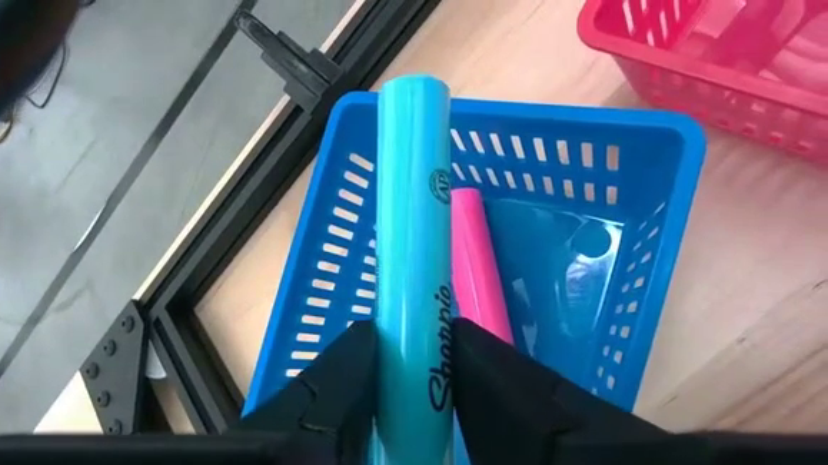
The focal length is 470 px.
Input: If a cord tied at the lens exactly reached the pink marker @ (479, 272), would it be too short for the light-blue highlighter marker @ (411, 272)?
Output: no
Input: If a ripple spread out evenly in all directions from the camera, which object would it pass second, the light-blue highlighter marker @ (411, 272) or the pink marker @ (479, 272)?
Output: the pink marker
